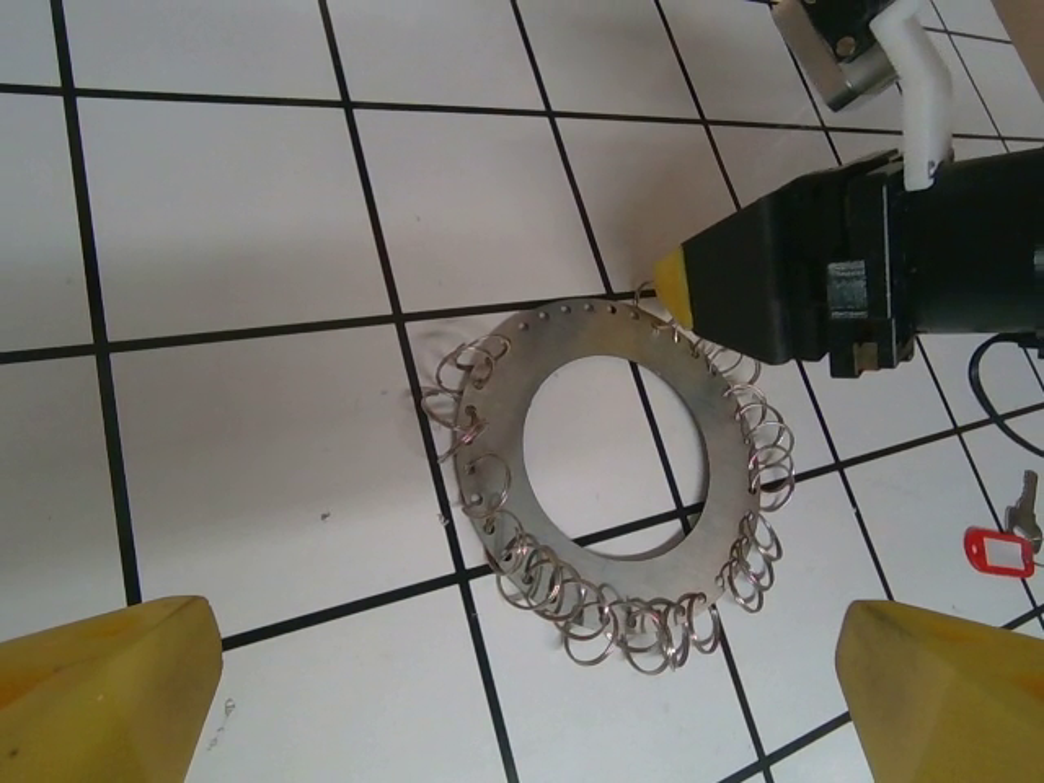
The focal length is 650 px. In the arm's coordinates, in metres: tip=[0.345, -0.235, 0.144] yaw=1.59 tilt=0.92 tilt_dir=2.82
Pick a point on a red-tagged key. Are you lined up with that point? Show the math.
Red-tagged key: pixel (999, 553)
Where the gripper would land, going straight down: (358, 642)
Error right in the picture: about 0.328 m
Error up in the picture: about 0.047 m
Picture right, in the arm's axes = (cos(yaw), sin(yaw)) = (cos(1.59), sin(1.59)) = (-0.019, 1.000)
Picture up, in the arm's axes = (-sin(yaw), cos(yaw)) = (-1.000, -0.019)
Move = error right * picture right + error up * picture up = 0.328 * (-0.019, 1.000) + 0.047 * (-1.000, -0.019) = (-0.053, 0.327) m
Target = tip + move = (0.345, -0.235) + (-0.053, 0.327) = (0.292, 0.092) m
Length of the move = sqrt((-0.053)^2 + 0.327^2) = 0.331 m
Lined up (within 0.02 m)? 0.331 >= 0.02, so no
